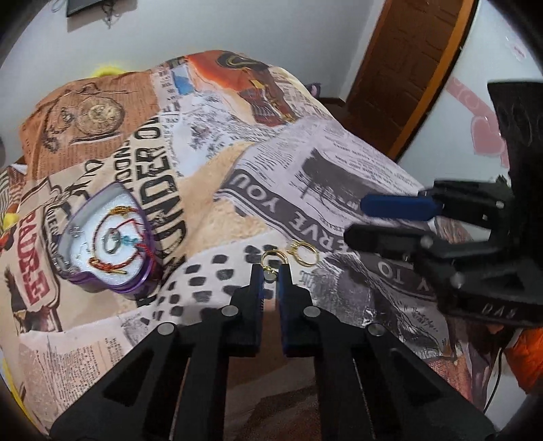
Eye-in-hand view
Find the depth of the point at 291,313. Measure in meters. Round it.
0.08 m

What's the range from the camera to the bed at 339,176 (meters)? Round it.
0.23 m

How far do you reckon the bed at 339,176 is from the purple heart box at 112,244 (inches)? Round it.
10 in

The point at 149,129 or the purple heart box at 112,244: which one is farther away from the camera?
the point at 149,129

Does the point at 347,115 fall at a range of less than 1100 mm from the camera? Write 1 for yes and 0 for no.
0

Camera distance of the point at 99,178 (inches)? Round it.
7 in

